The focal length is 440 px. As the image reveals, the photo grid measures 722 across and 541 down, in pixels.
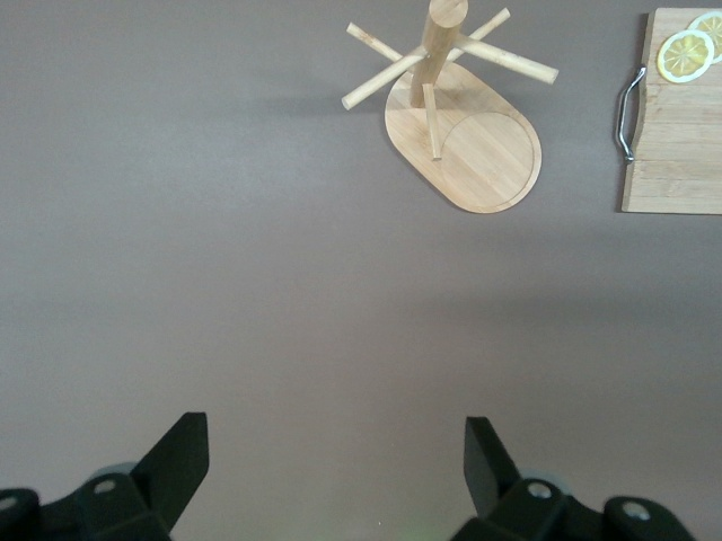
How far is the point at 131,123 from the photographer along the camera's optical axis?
577mm

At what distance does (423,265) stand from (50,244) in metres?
0.526

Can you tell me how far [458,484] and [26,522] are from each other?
0.660 metres

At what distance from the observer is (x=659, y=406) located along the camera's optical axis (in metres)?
0.623

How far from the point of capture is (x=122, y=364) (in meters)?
0.644

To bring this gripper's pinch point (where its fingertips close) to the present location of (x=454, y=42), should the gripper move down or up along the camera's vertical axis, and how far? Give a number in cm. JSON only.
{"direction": "up", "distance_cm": 23.0}

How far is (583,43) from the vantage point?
538 millimetres

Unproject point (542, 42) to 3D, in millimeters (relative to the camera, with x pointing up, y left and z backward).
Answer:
(290, -221, -540)

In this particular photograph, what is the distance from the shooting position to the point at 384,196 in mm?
584

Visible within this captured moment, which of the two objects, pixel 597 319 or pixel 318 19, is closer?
pixel 318 19

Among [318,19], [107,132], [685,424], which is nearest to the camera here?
[318,19]

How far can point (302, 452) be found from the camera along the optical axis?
0.660m

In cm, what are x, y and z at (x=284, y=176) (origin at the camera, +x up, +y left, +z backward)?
(13.2, 10.6, -58.3)

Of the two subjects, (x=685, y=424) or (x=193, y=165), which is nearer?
(x=193, y=165)

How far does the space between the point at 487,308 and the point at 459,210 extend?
14.2cm

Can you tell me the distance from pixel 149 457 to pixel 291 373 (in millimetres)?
528

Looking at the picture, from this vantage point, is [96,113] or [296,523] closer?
[96,113]

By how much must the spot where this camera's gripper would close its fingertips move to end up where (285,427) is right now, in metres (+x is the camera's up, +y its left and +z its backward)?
(-0.166, 0.107, -0.489)

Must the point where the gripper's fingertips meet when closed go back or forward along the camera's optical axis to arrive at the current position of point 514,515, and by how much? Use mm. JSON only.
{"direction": "back", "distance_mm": 69}

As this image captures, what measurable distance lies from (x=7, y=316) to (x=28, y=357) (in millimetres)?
68

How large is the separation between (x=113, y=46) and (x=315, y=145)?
0.289 m

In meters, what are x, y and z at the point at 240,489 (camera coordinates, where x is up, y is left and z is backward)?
(-0.334, 0.192, -0.677)

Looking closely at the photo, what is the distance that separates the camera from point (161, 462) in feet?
0.383

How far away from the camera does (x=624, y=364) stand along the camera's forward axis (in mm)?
613

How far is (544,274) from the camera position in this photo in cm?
59.4

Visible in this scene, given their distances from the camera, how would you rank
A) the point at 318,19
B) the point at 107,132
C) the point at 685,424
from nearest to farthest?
1. the point at 318,19
2. the point at 107,132
3. the point at 685,424

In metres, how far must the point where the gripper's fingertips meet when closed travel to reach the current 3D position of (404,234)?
0.448
